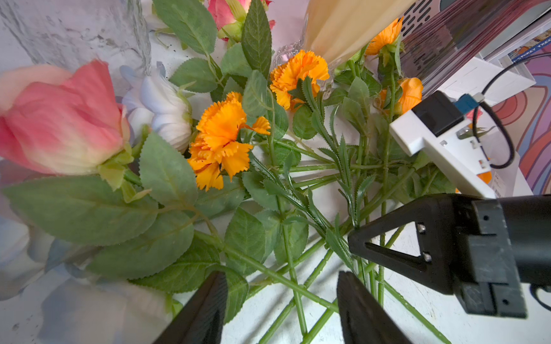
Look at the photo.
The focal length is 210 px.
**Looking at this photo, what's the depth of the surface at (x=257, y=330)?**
18.1 cm

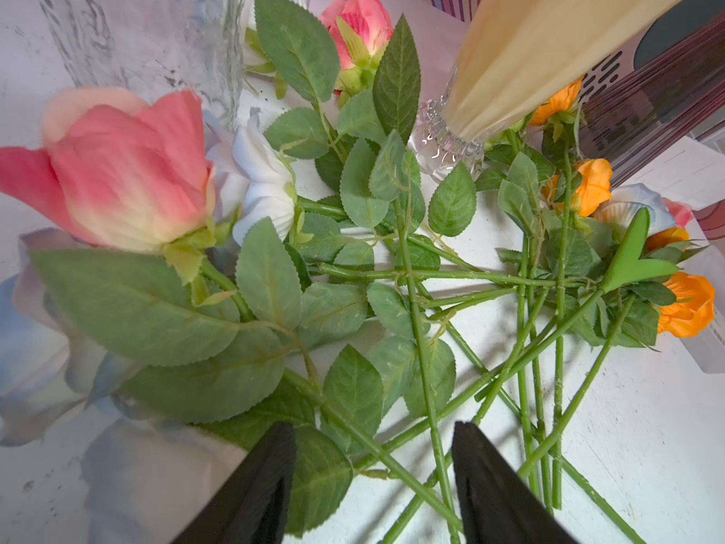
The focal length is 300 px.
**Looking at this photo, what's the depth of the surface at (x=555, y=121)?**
33.3 cm

